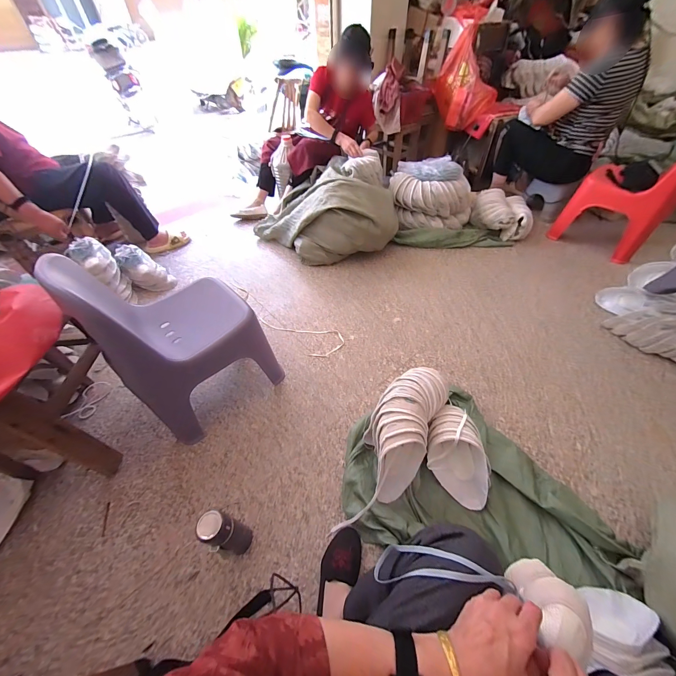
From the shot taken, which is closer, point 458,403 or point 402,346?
point 458,403

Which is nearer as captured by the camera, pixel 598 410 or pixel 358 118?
pixel 598 410

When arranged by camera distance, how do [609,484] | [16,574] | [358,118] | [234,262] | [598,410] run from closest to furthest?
[16,574] < [609,484] < [598,410] < [234,262] < [358,118]

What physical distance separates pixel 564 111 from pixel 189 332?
2.146 m

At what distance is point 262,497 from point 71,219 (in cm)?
152.9

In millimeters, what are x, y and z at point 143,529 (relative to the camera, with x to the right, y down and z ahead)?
(-529, 522, 787)

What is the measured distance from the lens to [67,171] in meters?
1.403

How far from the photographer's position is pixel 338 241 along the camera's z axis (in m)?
1.490

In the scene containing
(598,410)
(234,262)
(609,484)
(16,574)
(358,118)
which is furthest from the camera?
(358,118)

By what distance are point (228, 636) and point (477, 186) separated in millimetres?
2552

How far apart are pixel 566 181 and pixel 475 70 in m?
0.893

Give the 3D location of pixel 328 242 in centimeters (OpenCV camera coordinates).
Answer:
(-5.2, -49.7, 151.0)

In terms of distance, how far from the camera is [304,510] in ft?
2.716

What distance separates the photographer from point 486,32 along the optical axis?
6.180 feet

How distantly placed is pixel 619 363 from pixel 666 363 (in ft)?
0.690

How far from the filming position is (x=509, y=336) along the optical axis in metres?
1.278

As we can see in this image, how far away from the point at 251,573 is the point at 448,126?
268.0 centimetres

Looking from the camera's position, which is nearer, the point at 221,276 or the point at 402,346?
the point at 402,346

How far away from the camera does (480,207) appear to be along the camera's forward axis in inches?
68.67

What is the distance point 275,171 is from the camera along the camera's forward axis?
6.260ft

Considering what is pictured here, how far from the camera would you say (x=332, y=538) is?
78.4 centimetres

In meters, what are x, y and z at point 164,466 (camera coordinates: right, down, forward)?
(-0.538, 0.399, 0.897)

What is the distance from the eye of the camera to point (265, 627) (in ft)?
1.002
